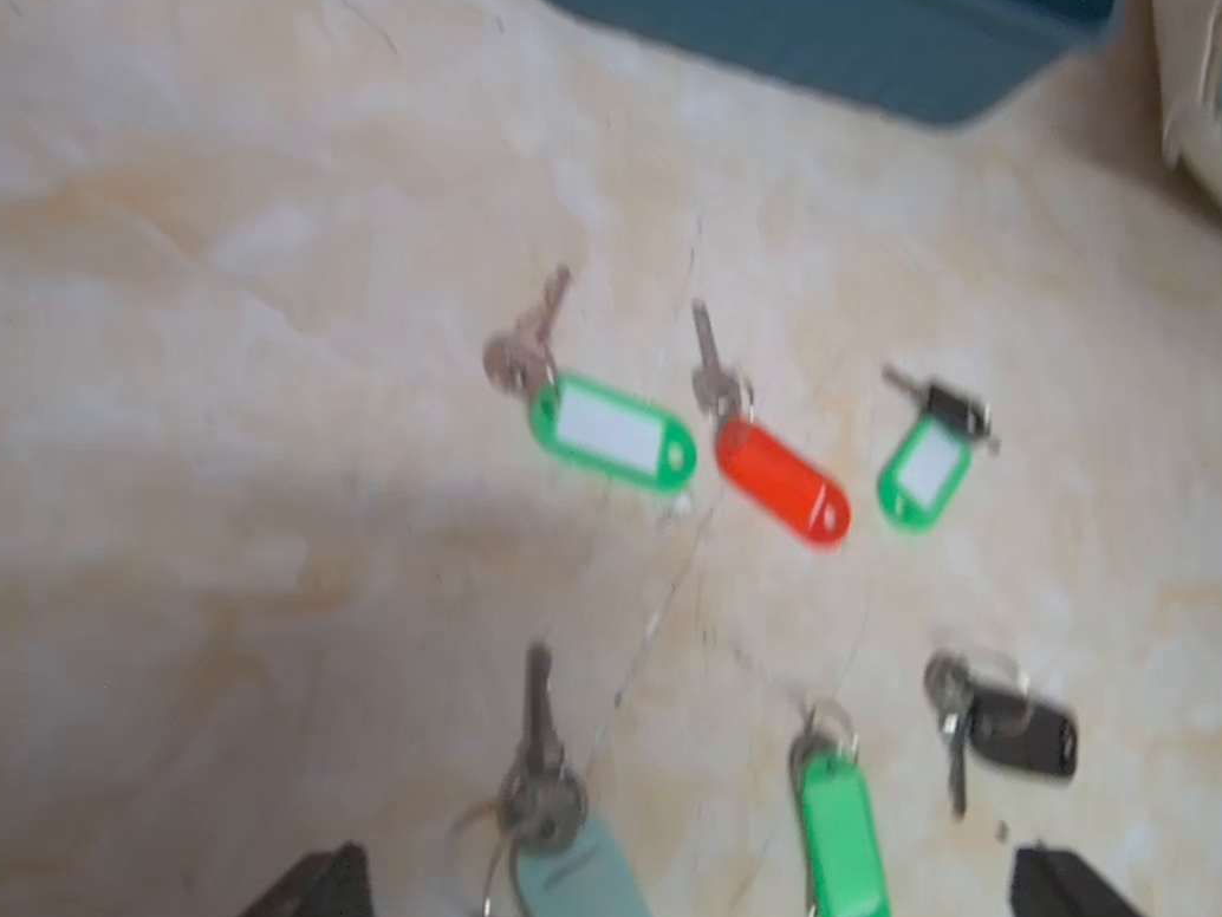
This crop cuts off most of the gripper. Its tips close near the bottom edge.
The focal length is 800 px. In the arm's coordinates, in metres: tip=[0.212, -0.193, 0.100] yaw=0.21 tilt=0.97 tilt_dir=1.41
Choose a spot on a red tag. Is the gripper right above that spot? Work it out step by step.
Red tag: at (778, 477)
Spot straight below the gripper: (479, 858)
Offset right in the image ~ 0.078 m
Offset up in the image ~ 0.094 m
Image right, in the arm's axes = (cos(yaw), sin(yaw)) = (cos(0.21), sin(0.21)) = (0.978, 0.208)
Image up, in the arm's axes = (-sin(yaw), cos(yaw)) = (-0.208, 0.978)
Move = offset right * image right + offset up * image up = 0.078 * (0.978, 0.208) + 0.094 * (-0.208, 0.978) = (0.057, 0.108) m
Target = tip + move = (0.212, -0.193) + (0.057, 0.108) = (0.269, -0.085) m
Distance to move = sqrt(0.057**2 + 0.108**2) = 0.122 m
Lined up (within 0.02 m)? 0.122 >= 0.02, so no
